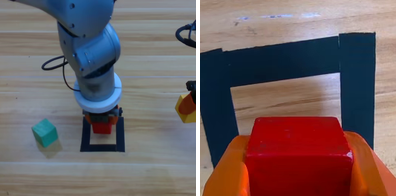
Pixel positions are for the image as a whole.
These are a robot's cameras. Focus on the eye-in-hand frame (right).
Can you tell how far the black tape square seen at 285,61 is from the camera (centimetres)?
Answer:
Approximately 16.3 cm.
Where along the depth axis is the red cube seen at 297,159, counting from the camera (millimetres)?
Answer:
Roughly 108 mm from the viewpoint.
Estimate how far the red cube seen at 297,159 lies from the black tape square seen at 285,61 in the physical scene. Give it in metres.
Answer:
approx 0.071 m
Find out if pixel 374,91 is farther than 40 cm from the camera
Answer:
no
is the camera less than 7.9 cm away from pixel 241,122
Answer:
no
